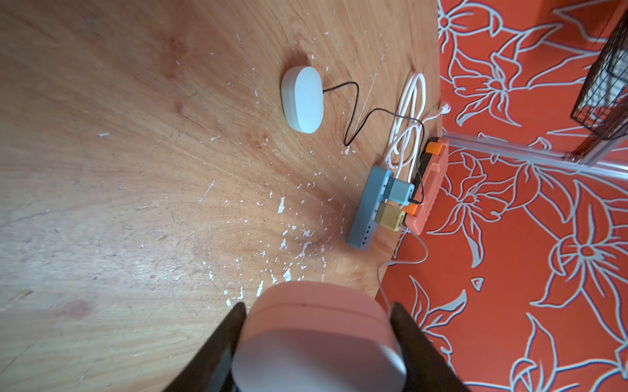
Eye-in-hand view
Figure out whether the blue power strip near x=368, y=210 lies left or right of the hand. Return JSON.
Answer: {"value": "right"}
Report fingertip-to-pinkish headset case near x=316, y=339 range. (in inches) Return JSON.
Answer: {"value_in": 1.2}
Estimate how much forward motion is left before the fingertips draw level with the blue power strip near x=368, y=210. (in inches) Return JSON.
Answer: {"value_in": 11.7}
